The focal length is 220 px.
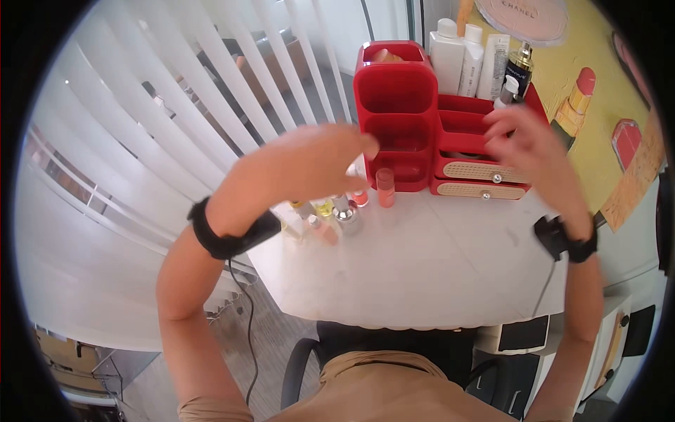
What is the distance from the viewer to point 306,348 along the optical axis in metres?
0.479

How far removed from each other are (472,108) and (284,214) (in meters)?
0.403

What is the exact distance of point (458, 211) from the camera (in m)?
0.388

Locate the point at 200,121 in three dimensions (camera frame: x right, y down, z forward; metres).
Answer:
(-0.424, -0.293, 0.473)

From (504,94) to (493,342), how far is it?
23.22 inches

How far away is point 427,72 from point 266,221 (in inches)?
11.43

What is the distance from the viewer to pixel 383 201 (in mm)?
405

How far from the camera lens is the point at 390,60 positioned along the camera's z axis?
0.257m

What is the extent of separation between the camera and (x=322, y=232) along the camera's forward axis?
0.370 metres

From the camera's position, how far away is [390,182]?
13.98 inches

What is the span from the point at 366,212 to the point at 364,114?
0.194 metres

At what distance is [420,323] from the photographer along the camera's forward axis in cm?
35.9

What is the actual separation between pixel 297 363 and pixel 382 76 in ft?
2.063

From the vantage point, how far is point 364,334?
0.525 metres

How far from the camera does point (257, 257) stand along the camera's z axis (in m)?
0.440

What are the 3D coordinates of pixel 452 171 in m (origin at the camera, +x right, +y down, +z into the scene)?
(0.176, -0.082, 0.315)

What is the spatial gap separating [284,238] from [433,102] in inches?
14.99

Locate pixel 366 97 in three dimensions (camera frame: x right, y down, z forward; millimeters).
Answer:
(32, -186, 285)
